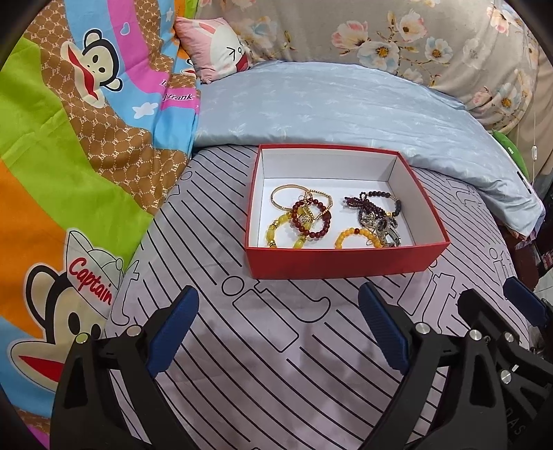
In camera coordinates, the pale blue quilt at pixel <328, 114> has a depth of 44 cm.
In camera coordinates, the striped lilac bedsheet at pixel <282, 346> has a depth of 19 cm.
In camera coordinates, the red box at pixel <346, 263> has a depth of 20 cm.
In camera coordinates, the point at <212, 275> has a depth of 24 cm.
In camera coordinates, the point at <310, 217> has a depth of 28 cm.
